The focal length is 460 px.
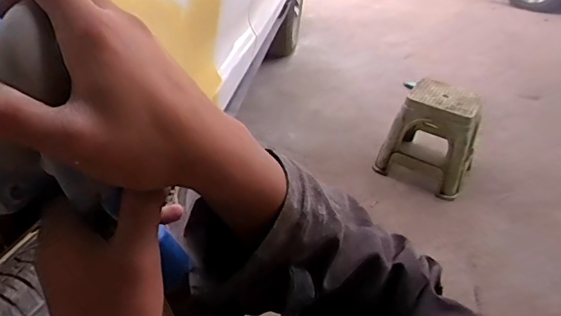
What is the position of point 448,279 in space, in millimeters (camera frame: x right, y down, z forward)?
(580, 420, 1599)

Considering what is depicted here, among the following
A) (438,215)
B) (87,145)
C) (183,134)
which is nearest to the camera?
(87,145)

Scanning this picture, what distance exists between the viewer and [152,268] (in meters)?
0.244

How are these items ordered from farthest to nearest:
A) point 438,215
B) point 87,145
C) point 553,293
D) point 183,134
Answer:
1. point 438,215
2. point 553,293
3. point 183,134
4. point 87,145

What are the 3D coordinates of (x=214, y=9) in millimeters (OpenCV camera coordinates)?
(-125, -280, 873)

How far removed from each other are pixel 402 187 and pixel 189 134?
162.0 centimetres

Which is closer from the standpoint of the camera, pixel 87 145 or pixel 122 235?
pixel 87 145

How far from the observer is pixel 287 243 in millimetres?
282

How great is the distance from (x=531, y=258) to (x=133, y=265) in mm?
1537

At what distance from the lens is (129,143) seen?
0.210 m

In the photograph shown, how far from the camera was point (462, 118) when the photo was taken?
1642 millimetres

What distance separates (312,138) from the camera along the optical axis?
211.7cm

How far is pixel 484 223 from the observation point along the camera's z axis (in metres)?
1.683

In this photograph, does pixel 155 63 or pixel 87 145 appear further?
pixel 155 63

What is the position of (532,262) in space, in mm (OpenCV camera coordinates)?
(800, 331, 1471)

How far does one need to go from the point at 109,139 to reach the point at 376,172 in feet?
5.399

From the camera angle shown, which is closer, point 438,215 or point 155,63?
point 155,63

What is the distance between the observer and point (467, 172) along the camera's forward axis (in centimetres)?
178.1

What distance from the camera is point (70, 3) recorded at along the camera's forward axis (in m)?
0.212

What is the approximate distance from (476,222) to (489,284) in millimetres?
248

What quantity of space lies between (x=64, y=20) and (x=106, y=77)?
3.3 cm

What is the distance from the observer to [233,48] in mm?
1243

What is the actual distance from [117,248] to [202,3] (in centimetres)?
63.5
